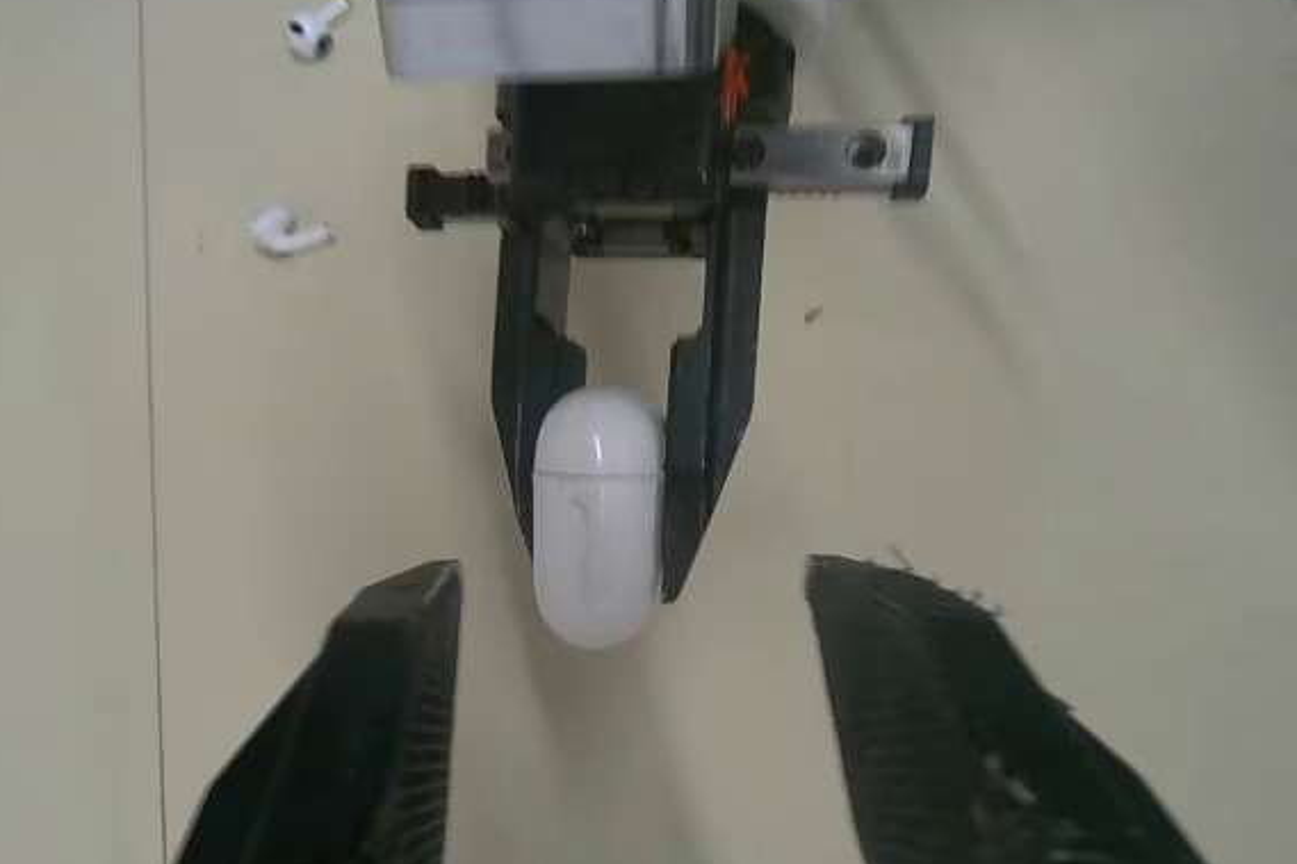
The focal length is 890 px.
Input: I'm about to grab the case. How wide is it (millimetres)? Answer in a sentence.
Output: Edge to edge, the case spans 22 millimetres.
Input: How long would the case be if I held it up to a ruler (millimetres)? Answer in a sentence.
Output: Measured end to end, the case is approximately 45 millimetres.
Input: Tell me the distance between the camera and the case. Give it in millimetres. Answer in a sentence.
Output: The camera sees the case at a depth of 150 millimetres.
